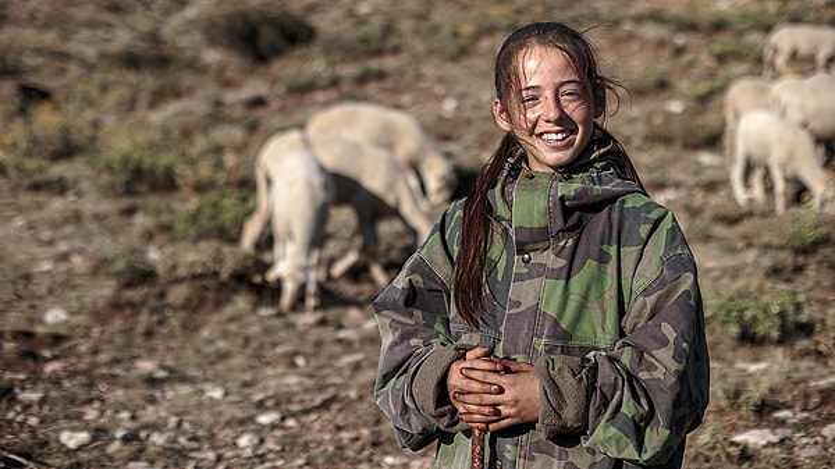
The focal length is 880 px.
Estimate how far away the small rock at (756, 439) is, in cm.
393.8
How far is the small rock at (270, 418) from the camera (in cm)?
479.7
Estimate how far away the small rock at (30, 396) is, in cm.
484.4
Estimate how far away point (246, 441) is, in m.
4.500
